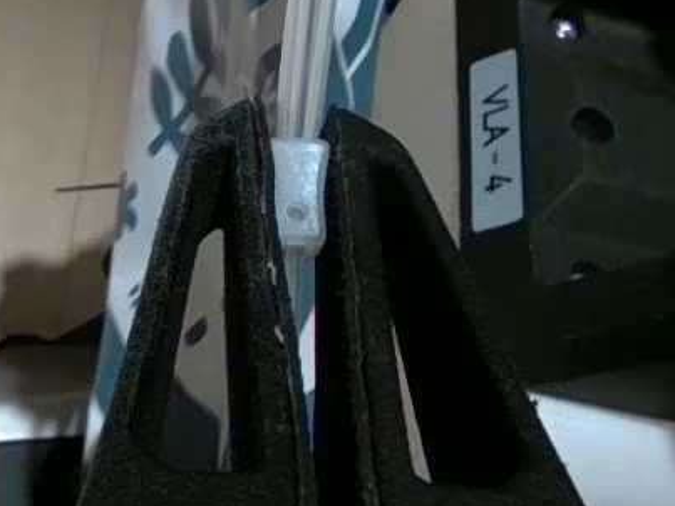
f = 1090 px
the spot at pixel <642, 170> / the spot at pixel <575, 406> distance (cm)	4.6
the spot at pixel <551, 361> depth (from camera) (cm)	19.1
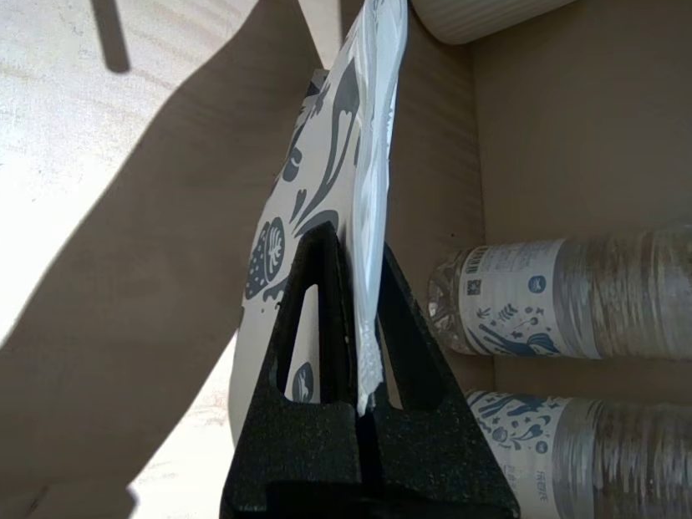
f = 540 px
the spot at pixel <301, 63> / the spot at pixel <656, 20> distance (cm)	22.7
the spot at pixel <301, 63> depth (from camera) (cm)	28.4
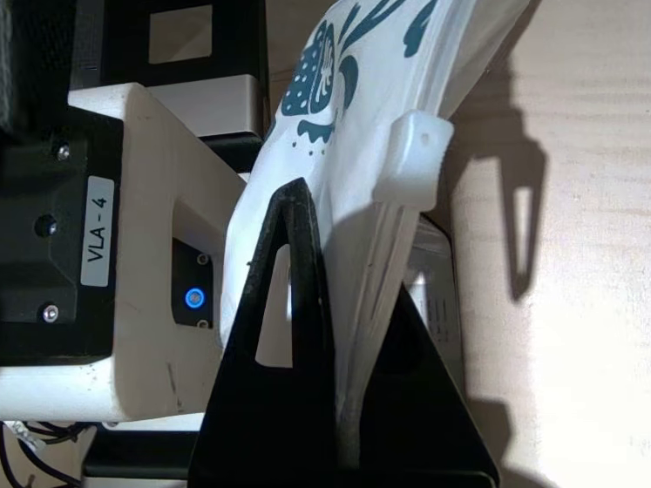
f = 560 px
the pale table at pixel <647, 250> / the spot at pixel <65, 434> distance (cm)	42.7
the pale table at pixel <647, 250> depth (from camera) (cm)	29.4
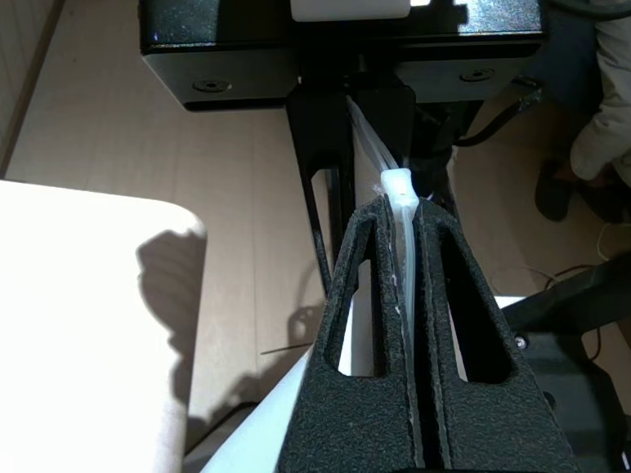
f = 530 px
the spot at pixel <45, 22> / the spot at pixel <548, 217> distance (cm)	156.8
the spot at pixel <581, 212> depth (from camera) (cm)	171.2
